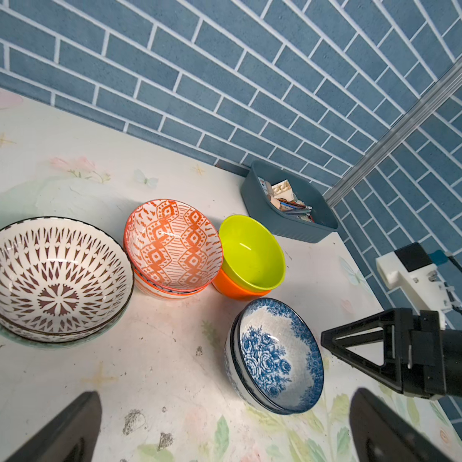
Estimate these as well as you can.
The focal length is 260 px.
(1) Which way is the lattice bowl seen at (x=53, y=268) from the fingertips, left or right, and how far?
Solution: Something like 17 cm left.
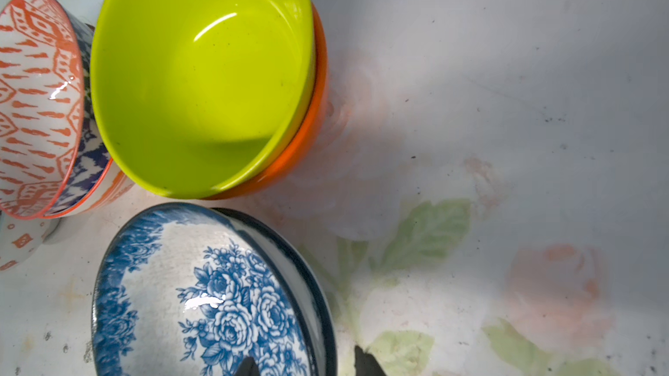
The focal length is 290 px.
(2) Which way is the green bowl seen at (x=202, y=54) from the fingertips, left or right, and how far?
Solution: Something like 5 cm left.
